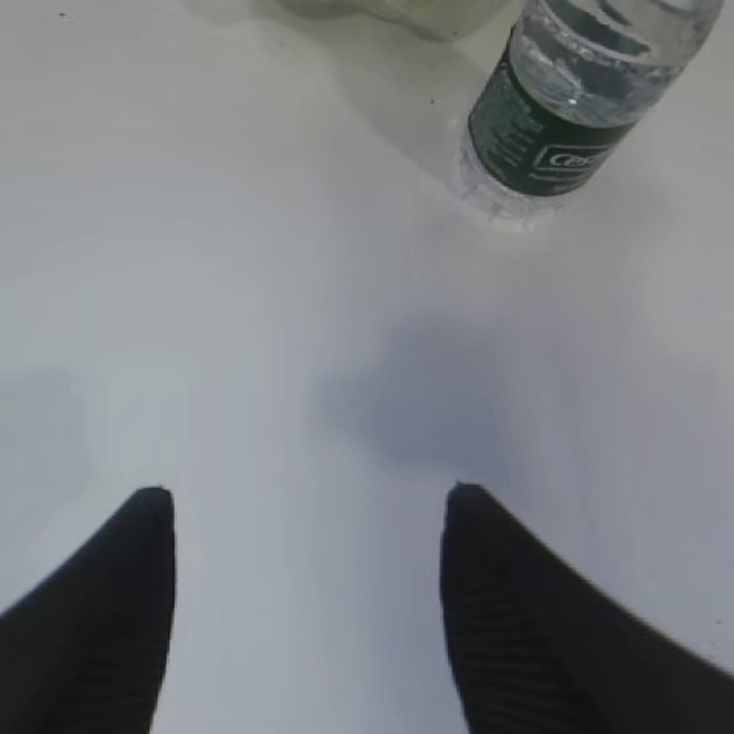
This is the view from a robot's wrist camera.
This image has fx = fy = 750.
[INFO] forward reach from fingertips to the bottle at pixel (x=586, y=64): 16.7 cm
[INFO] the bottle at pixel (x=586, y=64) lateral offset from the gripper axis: right: 9.3 cm
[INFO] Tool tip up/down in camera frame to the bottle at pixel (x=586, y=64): up
